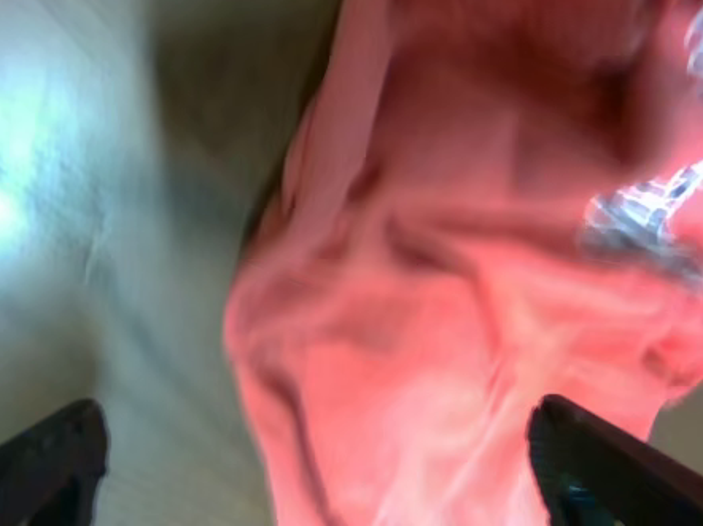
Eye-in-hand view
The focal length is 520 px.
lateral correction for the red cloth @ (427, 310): 40 mm right
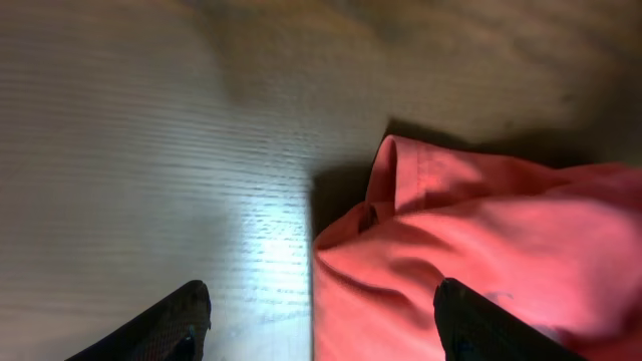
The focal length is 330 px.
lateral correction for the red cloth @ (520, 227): 101 mm right
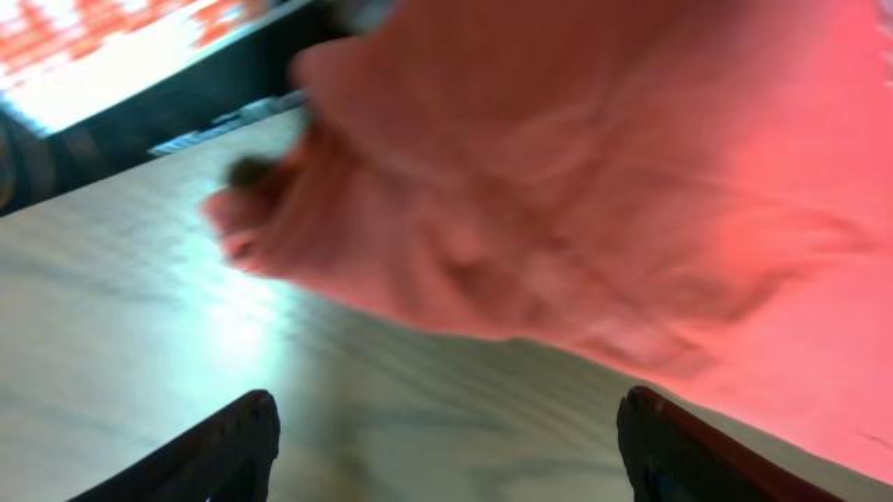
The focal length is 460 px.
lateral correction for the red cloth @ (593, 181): 53 mm right
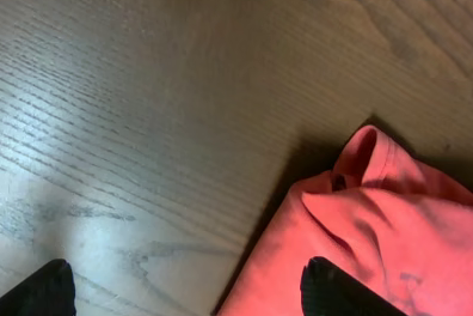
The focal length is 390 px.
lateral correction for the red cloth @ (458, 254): 186 mm right
